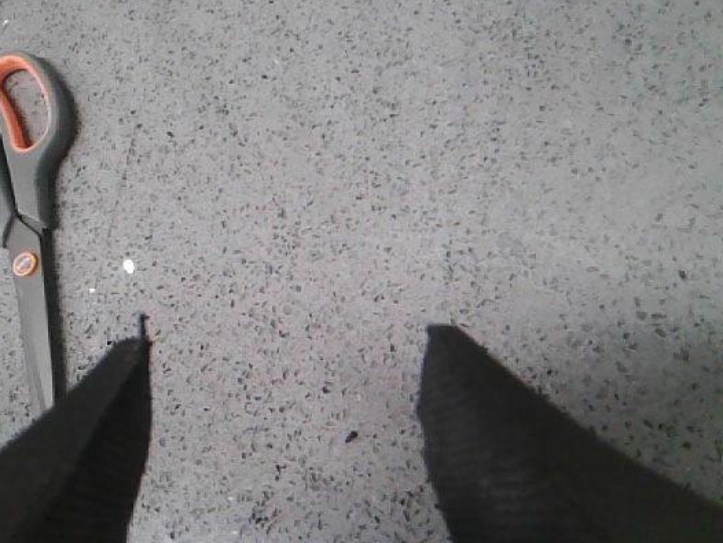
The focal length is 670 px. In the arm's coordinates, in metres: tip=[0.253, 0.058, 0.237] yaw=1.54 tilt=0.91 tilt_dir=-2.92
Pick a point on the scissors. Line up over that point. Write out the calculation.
Scissors: pixel (10, 172)
Where the gripper would land: (409, 466)
Error right in the picture ≈ -0.161 m
Error up in the picture ≈ 0.132 m
Picture right, in the arm's axes = (cos(yaw), sin(yaw)) = (cos(1.54), sin(1.54)) = (0.031, 1.000)
Picture up, in the arm's axes = (-sin(yaw), cos(yaw)) = (-1.000, 0.031)
Move = error right * picture right + error up * picture up = -0.161 * (0.031, 1.000) + 0.132 * (-1.000, 0.031) = (-0.137, -0.157) m
Target = tip + move = (0.253, 0.058) + (-0.137, -0.157) = (0.116, -0.099) m
Length of the move = sqrt((-0.137)^2 + (-0.157)^2) = 0.208 m
Lined up already (within 0.02 m)? 0.208 >= 0.02, so no
